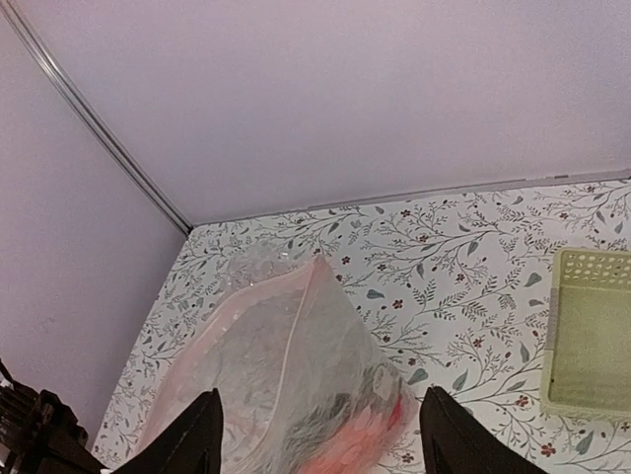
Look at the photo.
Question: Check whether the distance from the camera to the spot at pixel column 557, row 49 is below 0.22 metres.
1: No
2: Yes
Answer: 1

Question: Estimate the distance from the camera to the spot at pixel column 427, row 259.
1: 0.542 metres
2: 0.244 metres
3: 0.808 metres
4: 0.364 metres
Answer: 1

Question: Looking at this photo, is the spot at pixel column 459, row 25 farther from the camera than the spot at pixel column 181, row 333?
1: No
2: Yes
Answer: 1

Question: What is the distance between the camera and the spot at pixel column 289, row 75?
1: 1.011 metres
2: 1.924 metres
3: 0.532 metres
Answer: 3

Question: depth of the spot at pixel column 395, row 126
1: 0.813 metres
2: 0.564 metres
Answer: 2

